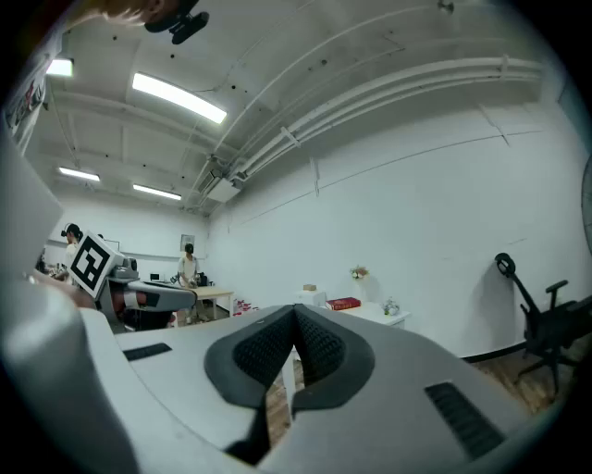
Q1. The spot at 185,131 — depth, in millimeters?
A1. 1844 millimeters

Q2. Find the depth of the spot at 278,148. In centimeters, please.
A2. 188 centimeters

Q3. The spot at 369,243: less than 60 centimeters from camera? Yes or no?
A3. No

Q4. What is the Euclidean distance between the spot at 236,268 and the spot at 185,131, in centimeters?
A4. 302 centimeters

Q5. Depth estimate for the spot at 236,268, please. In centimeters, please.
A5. 306 centimeters

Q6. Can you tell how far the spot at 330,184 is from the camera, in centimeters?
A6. 177 centimeters

